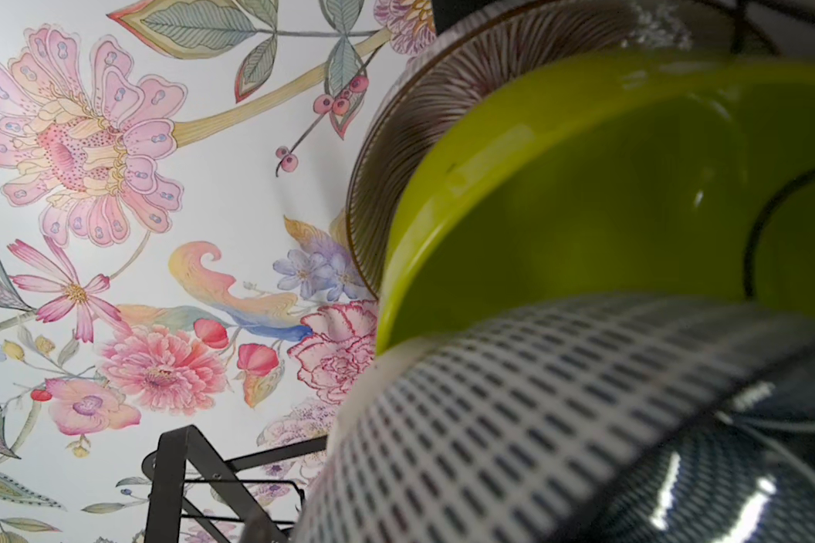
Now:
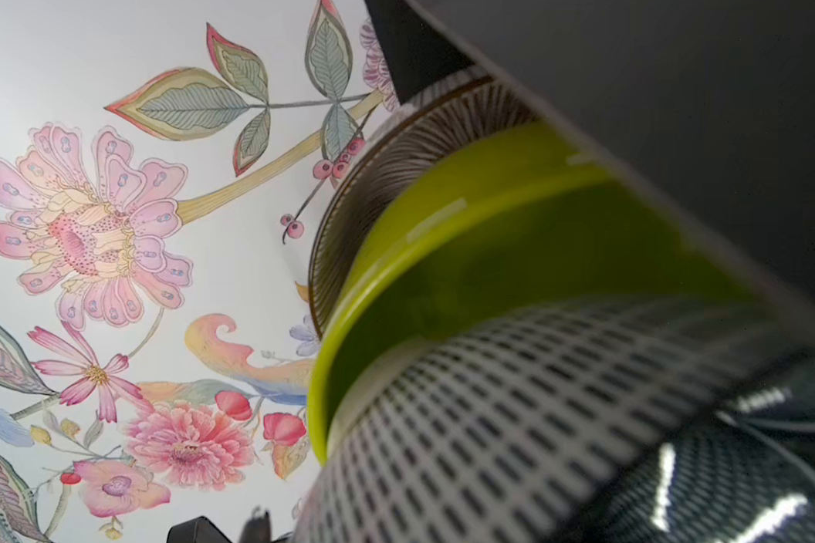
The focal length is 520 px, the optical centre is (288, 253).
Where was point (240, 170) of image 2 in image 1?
[241, 96]
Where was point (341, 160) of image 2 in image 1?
[342, 97]
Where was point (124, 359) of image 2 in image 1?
[106, 280]
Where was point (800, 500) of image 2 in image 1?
moved
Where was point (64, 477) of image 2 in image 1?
[35, 394]
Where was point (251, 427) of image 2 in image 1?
[225, 356]
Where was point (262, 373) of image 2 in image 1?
[242, 304]
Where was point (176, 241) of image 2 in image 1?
[169, 164]
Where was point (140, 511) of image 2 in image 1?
[109, 431]
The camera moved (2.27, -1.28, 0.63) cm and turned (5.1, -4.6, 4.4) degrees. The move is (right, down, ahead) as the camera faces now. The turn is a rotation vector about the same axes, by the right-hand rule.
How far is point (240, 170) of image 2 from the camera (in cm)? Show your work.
In image 1: (241, 96)
Lens distortion: small, but non-square pixels can throw off triangulation
Depth by eye ≈ 34.7 cm
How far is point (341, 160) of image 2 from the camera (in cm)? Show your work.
In image 1: (342, 97)
Lens distortion: small, but non-square pixels can throw off triangulation
Depth by eye ≈ 34.5 cm
